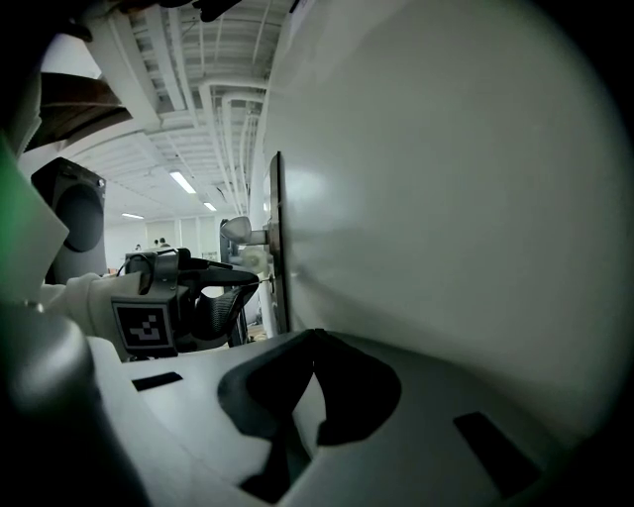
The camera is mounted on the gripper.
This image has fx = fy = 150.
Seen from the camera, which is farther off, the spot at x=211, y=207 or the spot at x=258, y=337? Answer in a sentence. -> Of the spot at x=211, y=207 and the spot at x=258, y=337, the more remote from the camera is the spot at x=211, y=207.
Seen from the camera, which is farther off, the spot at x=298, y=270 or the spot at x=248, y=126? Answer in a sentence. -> Of the spot at x=298, y=270 and the spot at x=248, y=126, the more remote from the camera is the spot at x=248, y=126.
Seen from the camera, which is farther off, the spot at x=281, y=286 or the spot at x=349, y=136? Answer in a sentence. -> Of the spot at x=281, y=286 and the spot at x=349, y=136, the more remote from the camera is the spot at x=281, y=286.
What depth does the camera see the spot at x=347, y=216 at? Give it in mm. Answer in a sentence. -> From where the picture was taken, the spot at x=347, y=216 is about 84 millimeters away.
